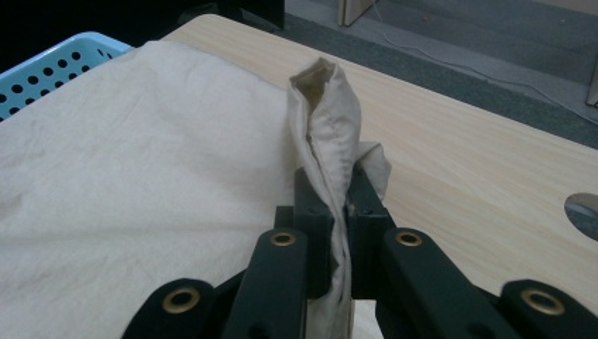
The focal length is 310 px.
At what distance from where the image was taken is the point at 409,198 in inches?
11.06

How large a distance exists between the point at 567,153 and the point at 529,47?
1.68 m

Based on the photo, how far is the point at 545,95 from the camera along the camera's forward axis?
1.35m

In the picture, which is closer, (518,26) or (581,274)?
(581,274)

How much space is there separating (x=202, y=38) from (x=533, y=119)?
1398 mm

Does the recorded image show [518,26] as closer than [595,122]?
No

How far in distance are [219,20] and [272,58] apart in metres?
0.14

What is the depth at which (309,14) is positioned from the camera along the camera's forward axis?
1790mm

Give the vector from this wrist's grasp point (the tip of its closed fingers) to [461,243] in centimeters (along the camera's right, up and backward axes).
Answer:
(12.7, -5.5, -14.1)

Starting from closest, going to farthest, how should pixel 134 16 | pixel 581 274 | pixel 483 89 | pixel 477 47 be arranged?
pixel 581 274 < pixel 134 16 < pixel 483 89 < pixel 477 47

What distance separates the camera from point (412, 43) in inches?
63.15

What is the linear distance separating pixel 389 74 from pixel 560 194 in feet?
4.23

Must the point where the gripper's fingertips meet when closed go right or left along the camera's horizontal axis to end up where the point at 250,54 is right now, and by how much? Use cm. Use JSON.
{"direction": "left", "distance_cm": 7.5}

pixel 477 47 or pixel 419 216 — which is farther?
pixel 477 47

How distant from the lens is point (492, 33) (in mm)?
1653

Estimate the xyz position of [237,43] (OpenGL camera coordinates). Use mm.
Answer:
(-87, 181, -438)

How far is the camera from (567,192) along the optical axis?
27.9 cm

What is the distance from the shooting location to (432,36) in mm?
1643

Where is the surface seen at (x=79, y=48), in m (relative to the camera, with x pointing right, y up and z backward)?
(-0.221, 0.122, -0.308)

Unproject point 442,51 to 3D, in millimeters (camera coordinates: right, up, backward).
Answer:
(734, 603, -1559)

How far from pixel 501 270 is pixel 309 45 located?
5.079 ft

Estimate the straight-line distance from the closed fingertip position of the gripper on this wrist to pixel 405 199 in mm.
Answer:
191

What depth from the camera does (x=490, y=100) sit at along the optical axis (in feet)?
4.41

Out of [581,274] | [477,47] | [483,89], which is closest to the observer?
[581,274]

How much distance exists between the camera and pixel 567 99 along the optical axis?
1.33 m

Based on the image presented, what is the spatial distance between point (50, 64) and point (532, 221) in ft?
1.53

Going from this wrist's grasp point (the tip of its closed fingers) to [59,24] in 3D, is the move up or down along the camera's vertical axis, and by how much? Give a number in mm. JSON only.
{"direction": "up", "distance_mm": 471}
